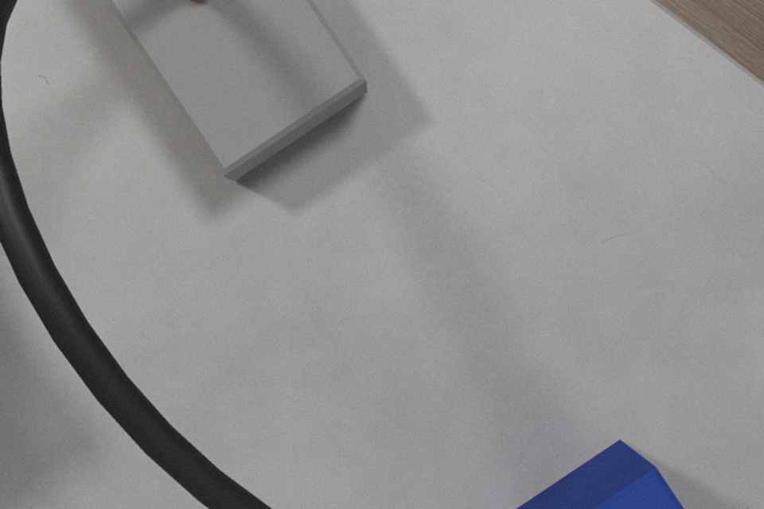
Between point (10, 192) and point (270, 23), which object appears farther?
point (270, 23)

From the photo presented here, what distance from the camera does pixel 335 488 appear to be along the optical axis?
1.878 feet

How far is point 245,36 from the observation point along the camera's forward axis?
0.533m

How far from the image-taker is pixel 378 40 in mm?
573

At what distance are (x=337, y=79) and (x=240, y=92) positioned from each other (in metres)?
0.035

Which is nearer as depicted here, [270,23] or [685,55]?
[270,23]

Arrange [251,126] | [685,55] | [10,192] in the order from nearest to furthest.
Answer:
[10,192], [251,126], [685,55]

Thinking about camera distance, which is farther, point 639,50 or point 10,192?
point 639,50

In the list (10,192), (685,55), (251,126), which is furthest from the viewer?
(685,55)

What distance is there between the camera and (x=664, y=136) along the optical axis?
1.879ft

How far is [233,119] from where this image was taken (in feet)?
1.749

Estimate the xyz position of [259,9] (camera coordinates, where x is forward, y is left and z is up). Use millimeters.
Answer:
(533, 44, 88)

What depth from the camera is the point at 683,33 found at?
573mm

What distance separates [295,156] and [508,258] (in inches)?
3.61

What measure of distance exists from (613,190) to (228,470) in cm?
18.5

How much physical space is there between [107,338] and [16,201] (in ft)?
0.719

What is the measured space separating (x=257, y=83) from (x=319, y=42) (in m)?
0.027

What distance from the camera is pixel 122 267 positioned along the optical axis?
57.3 cm

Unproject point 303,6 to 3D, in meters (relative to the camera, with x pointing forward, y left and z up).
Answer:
(0.533, 0.028, 0.089)

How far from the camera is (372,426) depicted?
573 mm

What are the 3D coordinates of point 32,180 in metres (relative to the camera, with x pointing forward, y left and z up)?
(0.573, 0.136, 0.029)

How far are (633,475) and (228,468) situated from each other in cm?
16.1

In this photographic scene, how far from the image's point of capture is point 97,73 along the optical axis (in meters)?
0.573
